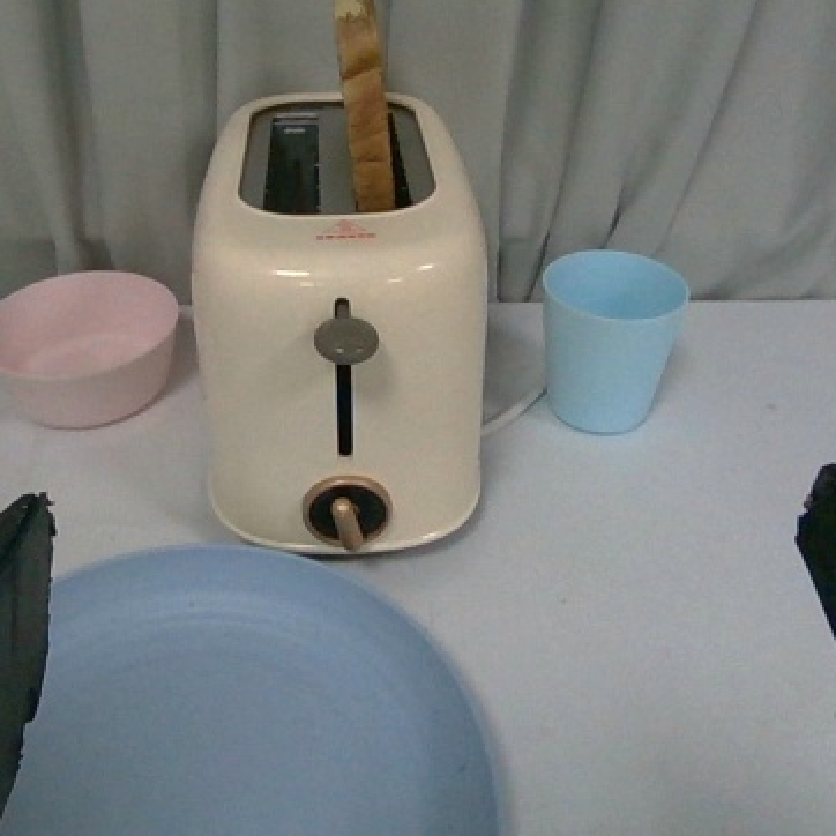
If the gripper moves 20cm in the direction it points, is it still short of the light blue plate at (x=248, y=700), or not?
Nope
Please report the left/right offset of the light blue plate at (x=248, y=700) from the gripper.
That's 36mm left.
